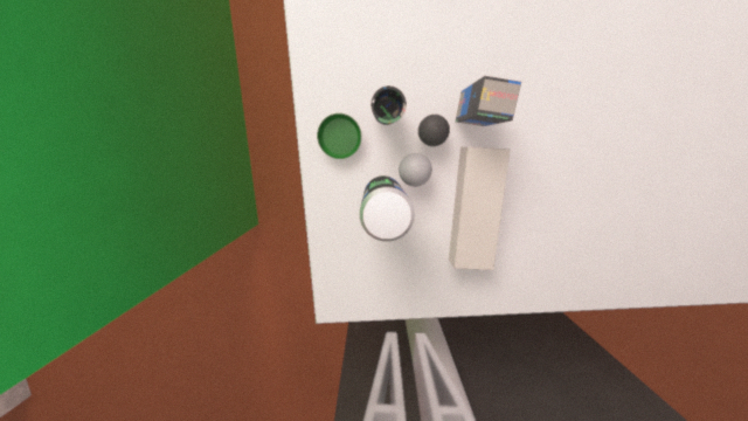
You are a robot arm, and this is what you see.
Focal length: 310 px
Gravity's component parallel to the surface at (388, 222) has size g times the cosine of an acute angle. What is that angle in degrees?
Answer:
90
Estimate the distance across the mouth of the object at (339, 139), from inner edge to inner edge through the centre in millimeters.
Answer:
55
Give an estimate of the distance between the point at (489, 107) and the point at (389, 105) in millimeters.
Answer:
126
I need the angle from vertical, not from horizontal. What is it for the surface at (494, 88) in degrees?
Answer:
90
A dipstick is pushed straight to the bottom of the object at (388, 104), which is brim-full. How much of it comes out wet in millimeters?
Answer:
56
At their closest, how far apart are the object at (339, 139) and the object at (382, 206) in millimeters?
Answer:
40
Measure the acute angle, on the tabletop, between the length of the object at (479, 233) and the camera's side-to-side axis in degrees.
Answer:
87
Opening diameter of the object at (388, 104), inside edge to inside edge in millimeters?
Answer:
33
